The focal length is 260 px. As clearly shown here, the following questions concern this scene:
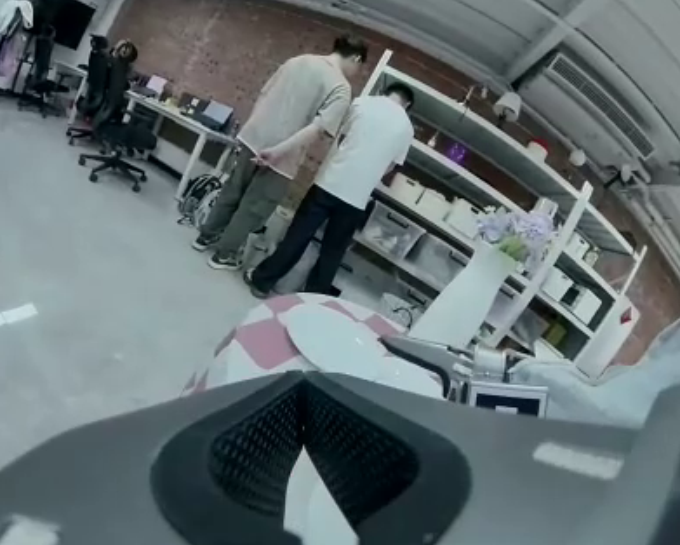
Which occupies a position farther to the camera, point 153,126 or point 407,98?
point 153,126

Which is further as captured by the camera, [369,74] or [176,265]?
[369,74]

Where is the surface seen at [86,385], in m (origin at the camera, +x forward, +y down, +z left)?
(0.545, 0.365, 0.740)

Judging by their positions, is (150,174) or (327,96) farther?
(150,174)

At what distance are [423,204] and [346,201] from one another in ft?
2.560

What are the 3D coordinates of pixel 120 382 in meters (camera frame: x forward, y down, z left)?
(0.639, 0.371, 0.680)

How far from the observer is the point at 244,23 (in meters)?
2.132

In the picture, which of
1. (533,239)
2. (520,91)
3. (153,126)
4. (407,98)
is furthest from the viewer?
(153,126)

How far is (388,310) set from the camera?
5.037ft

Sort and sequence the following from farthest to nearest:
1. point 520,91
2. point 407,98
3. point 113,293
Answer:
point 520,91 > point 407,98 > point 113,293

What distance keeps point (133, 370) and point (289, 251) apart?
3.365 feet

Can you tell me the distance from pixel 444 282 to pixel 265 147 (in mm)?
1560

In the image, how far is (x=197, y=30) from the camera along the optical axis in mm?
2162

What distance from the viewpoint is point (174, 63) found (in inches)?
89.98

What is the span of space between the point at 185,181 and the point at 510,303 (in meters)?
2.946

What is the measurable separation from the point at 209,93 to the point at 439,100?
2.465 m

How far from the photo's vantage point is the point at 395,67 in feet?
7.131

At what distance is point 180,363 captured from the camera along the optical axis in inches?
33.81

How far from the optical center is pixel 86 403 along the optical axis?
510 millimetres

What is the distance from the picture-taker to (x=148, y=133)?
5.843 feet

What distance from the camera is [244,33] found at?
2.170 meters

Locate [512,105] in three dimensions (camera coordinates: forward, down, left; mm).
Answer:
(1663, -1249, -1385)

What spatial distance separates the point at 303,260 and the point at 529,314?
1897 mm
